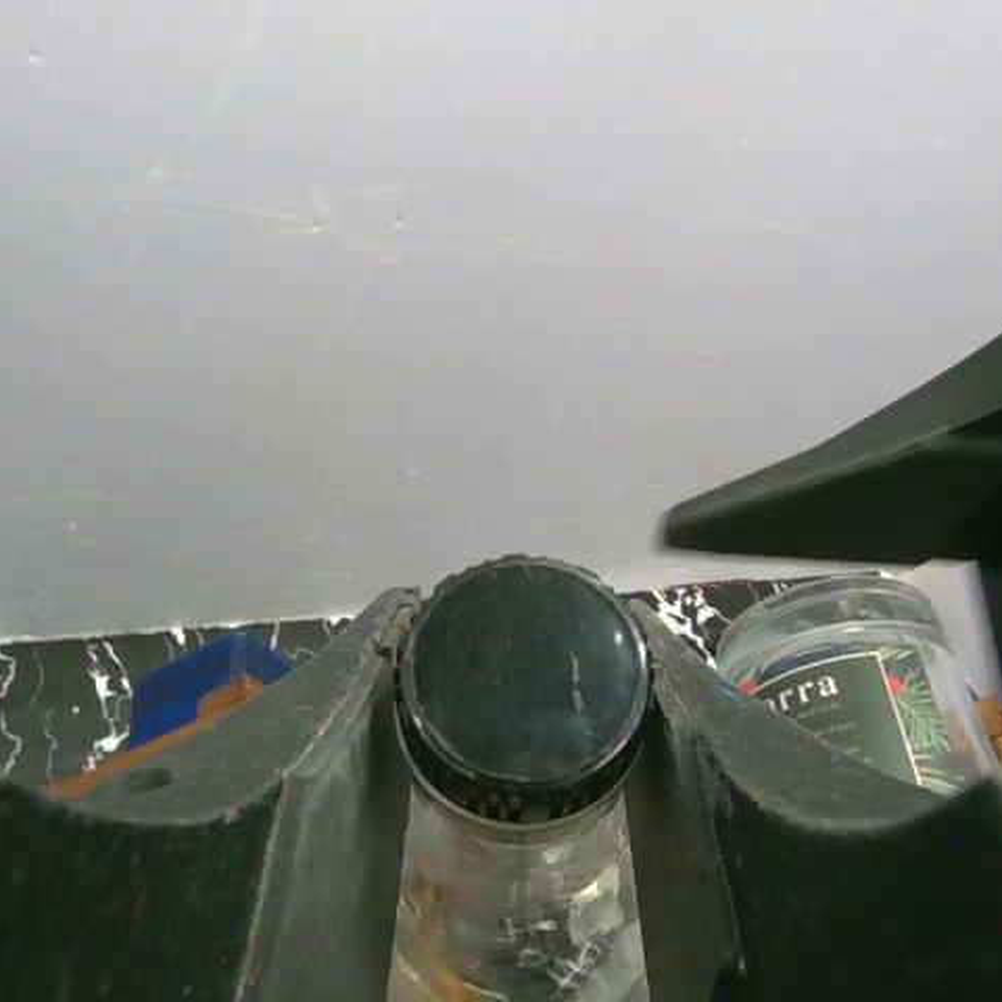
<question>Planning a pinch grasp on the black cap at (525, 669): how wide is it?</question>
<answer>0.028 metres</answer>
